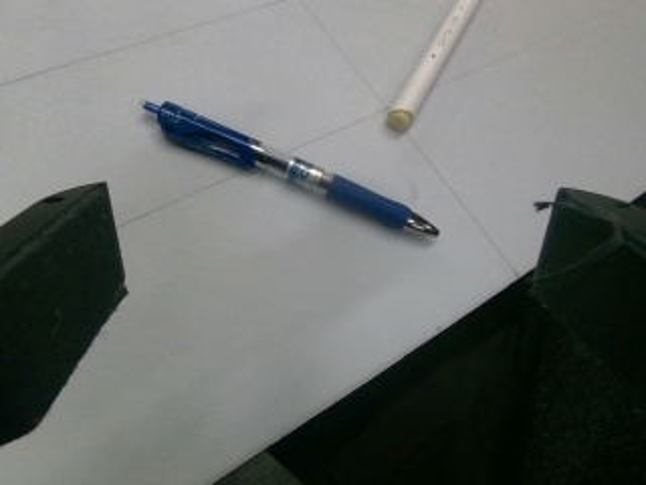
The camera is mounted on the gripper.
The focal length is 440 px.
the spot at pixel <350, 77> range from camera ... 0.239 m
more remote of the spot at pixel <221, 330> and the spot at pixel <489, 43> ... the spot at pixel <489, 43>
depth reading for the spot at pixel <422, 354> ... 0.213 m
measured depth of the spot at pixel <424, 195> ... 0.218 m
the spot at pixel <63, 459> distance from viewpoint ... 0.143 m
